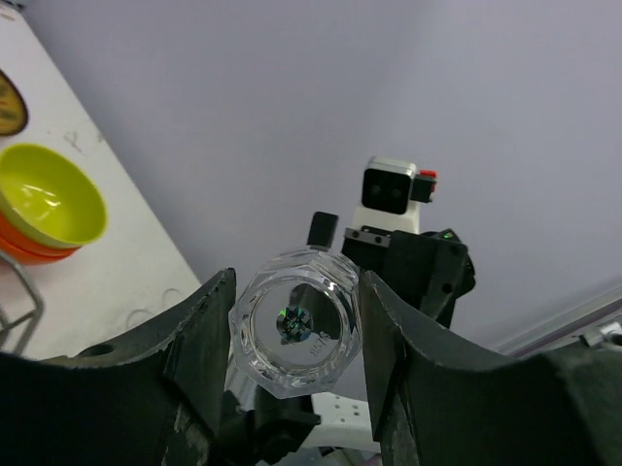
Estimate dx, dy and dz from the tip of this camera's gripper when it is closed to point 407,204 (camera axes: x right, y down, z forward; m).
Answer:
(0.085, -0.051, 0.174)

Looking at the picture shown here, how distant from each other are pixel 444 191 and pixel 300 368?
64.3cm

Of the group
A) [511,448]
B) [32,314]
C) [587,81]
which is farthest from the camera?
[587,81]

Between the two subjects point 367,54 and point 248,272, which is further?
point 248,272

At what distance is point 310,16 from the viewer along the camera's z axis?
673 mm

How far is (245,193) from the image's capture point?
739mm

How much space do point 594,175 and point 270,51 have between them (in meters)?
0.634

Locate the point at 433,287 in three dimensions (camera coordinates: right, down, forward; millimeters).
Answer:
(86, 38, 278)

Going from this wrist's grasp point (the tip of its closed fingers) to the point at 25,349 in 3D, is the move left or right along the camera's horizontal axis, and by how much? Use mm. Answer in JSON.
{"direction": "left", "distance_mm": 268}

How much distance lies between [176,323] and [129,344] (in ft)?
0.050

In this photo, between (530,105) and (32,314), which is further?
(530,105)

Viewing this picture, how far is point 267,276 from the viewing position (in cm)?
13.6

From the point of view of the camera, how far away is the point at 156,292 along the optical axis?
58.6 cm

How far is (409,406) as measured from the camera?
0.101 ft

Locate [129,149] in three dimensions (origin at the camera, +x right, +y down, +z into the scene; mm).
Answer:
(-362, -168, 727)

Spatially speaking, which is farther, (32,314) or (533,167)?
(533,167)

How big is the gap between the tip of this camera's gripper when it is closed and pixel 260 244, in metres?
0.619

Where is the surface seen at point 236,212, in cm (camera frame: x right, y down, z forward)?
(-15.8, -4.7, 74.7)

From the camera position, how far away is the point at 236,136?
71.8 cm

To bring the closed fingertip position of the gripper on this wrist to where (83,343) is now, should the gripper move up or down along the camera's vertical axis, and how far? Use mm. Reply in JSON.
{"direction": "down", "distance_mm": 95}

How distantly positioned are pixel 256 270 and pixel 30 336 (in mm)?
434

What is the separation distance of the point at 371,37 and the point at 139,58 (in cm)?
42.9

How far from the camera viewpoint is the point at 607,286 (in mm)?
726

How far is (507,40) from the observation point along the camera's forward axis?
0.651 metres

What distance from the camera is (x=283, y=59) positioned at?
0.689 m

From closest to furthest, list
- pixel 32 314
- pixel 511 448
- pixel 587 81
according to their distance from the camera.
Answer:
1. pixel 511 448
2. pixel 32 314
3. pixel 587 81

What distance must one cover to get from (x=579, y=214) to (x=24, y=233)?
839 mm
